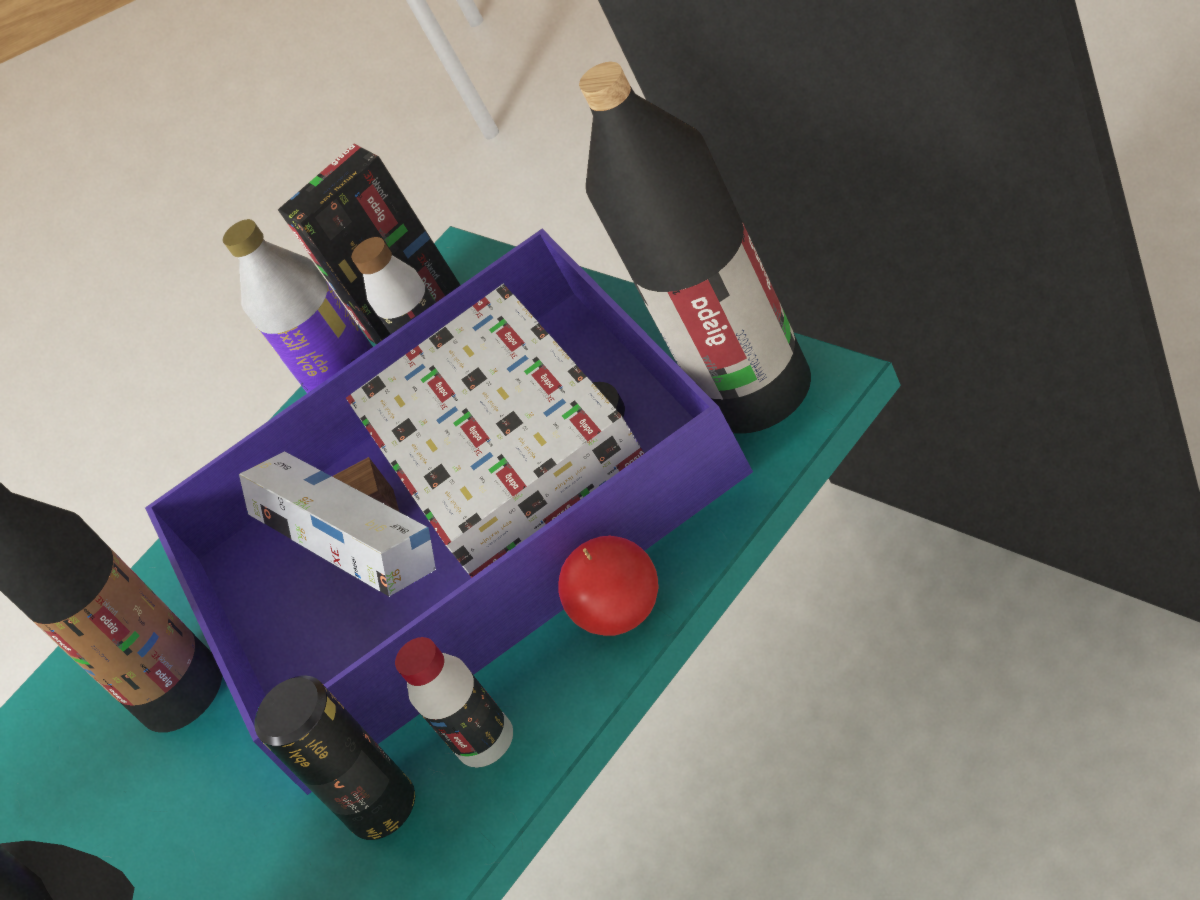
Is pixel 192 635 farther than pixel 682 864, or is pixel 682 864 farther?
pixel 682 864

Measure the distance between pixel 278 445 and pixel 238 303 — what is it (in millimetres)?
1649

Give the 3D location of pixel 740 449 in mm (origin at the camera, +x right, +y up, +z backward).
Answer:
(102, 0, -1275)

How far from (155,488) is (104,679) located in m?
1.523

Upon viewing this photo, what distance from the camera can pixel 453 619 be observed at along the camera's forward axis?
48.65 inches

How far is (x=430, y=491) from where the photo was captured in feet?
4.187

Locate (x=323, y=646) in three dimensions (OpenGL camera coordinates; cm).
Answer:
(-21.3, -15.1, -135.0)

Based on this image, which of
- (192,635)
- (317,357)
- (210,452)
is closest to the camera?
(192,635)

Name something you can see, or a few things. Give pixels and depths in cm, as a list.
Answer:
- bottle (454, 703): 116.6 cm

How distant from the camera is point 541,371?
1.310 metres

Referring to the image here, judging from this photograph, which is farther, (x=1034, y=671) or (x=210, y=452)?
(x=210, y=452)

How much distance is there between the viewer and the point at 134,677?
4.300 feet

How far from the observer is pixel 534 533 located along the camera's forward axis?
1234 mm

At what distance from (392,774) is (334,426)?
0.375m

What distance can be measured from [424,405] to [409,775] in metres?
0.284

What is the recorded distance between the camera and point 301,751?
3.695ft

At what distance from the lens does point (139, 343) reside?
308.5cm

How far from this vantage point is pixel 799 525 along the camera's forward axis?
7.251ft
